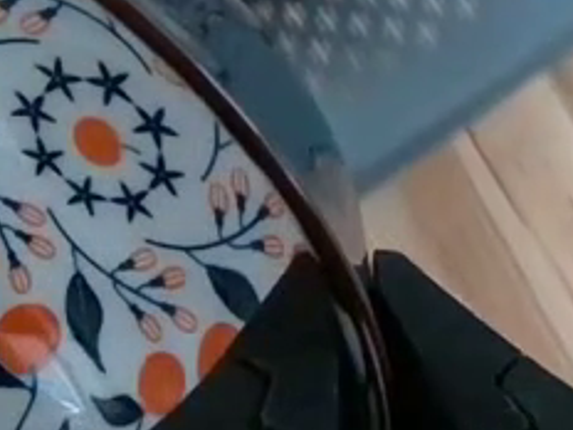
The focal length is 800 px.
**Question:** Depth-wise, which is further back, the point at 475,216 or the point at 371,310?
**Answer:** the point at 475,216

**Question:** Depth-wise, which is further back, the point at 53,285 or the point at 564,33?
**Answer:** the point at 564,33

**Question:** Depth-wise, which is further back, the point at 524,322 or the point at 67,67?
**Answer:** the point at 524,322

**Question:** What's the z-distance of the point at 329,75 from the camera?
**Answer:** approximately 26.9 centimeters

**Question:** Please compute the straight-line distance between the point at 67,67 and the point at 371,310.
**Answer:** approximately 7.2 centimeters

